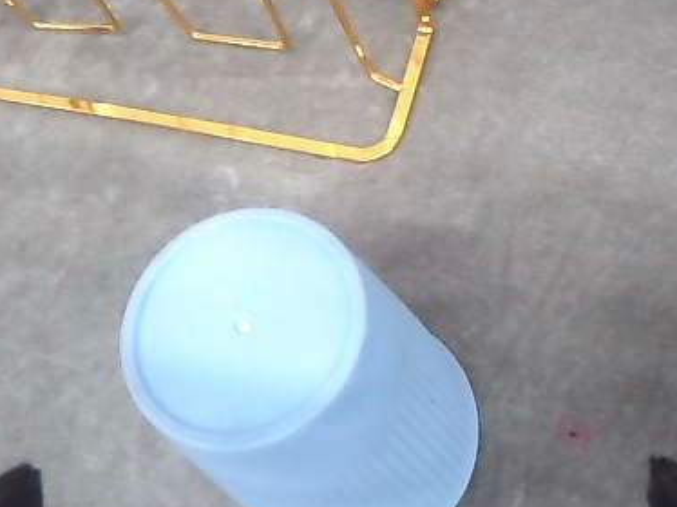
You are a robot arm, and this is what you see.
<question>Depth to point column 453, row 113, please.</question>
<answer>31.3cm.</answer>
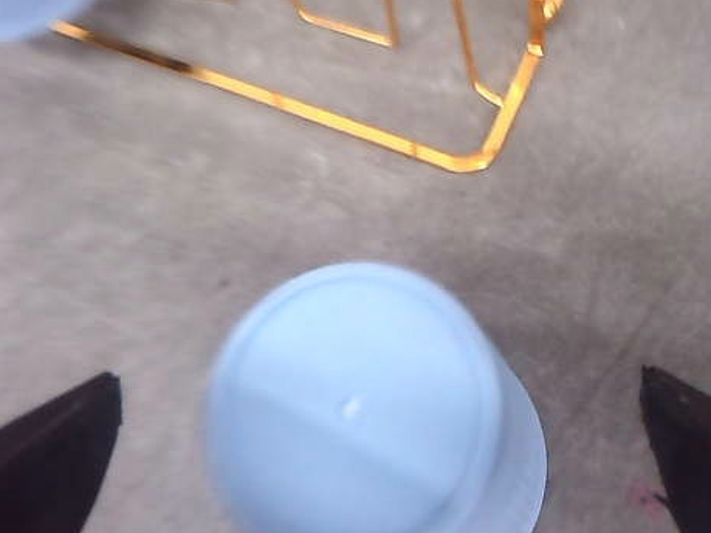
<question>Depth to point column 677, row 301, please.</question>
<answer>23.2cm.</answer>
